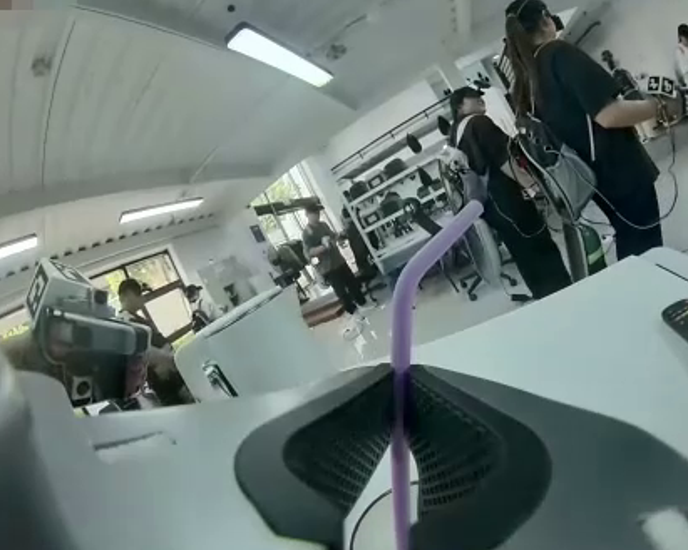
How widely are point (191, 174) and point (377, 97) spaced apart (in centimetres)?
287.5

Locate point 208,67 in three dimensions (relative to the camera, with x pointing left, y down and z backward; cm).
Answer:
(127.5, -169.9, -172.9)

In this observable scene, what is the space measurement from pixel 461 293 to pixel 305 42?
2911 millimetres

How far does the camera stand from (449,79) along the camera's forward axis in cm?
259.0

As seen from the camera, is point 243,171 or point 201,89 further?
point 243,171

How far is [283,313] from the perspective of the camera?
0.371 metres

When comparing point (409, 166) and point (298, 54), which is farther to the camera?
point (409, 166)

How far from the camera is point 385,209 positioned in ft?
11.257

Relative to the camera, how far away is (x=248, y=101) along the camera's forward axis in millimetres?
2446

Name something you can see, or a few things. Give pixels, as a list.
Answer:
- purple bendy straw [402, 325]

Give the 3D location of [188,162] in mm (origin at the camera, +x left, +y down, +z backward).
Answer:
(2116, -1391, -3053)

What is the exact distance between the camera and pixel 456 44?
93.58 inches

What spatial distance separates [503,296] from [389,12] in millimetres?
2964

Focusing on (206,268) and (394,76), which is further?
(206,268)

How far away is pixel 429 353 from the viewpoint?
1.486 feet

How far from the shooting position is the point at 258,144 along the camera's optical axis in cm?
352.9

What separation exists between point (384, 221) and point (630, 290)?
3.328 metres

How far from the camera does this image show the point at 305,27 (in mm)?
1689
